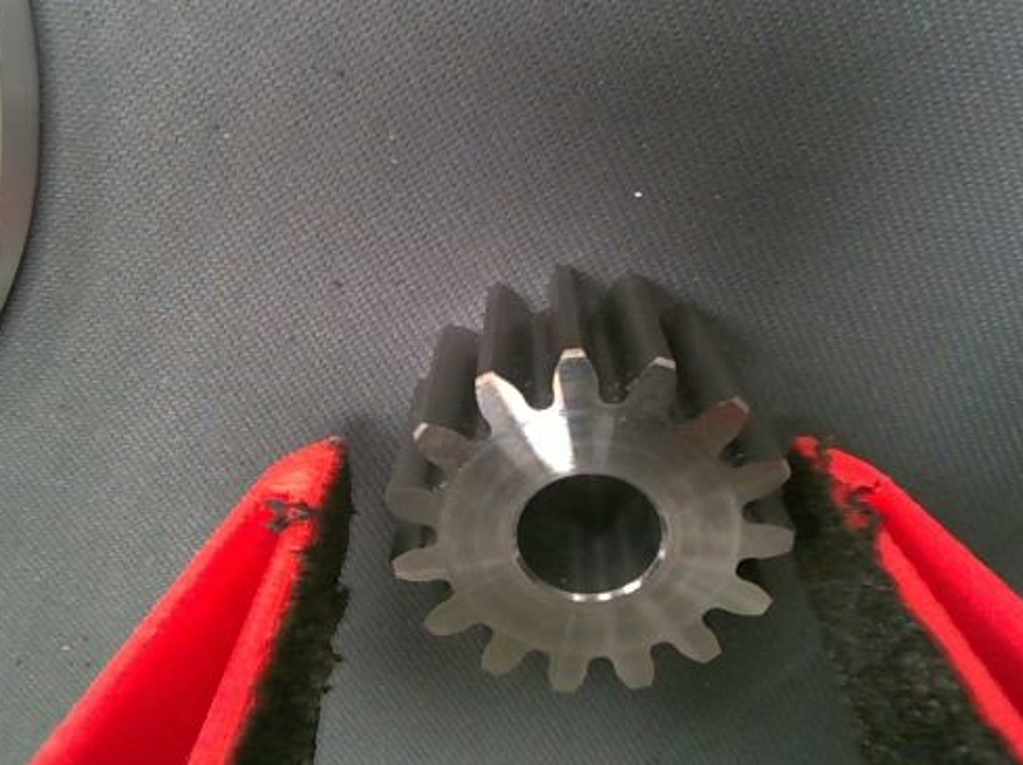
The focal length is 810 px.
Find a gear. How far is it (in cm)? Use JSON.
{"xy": [549, 519], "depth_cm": 9.2}
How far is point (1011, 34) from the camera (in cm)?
8.7
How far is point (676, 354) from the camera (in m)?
0.089
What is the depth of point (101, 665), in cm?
12.0
